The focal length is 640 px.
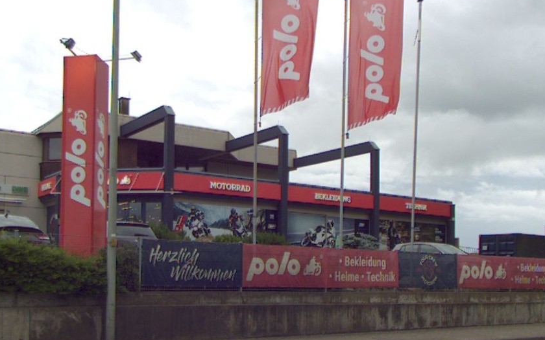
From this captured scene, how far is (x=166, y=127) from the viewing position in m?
31.8

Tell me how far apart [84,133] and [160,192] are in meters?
18.7

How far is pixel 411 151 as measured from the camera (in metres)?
19.3

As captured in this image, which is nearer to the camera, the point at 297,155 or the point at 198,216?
the point at 198,216

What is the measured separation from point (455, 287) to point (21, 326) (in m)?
12.4

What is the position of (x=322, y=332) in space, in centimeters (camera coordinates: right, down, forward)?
(115, 360, 1457)

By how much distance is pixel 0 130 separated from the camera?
1352 inches

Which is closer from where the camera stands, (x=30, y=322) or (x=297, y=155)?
(x=30, y=322)

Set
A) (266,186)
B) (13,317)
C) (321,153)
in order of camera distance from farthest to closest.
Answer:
1. (321,153)
2. (266,186)
3. (13,317)

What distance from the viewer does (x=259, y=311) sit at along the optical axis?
14247 mm

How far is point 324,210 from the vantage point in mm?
38345

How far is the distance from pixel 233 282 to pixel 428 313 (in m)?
6.30

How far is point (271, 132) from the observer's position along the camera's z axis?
121 feet

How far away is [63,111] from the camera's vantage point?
13.2m

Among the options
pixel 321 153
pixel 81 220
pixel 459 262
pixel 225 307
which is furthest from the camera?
pixel 321 153

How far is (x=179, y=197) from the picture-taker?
3240 centimetres

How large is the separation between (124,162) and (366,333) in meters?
24.8

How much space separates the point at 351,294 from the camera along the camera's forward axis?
53.2ft

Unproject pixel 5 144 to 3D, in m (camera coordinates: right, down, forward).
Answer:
(-14.71, -1.44, 34.39)

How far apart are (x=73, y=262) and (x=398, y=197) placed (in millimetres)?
32145

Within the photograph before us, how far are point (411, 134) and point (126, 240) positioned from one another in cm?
995

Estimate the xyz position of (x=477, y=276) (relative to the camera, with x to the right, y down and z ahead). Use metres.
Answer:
(6.06, 3.07, 19.44)

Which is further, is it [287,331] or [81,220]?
[287,331]
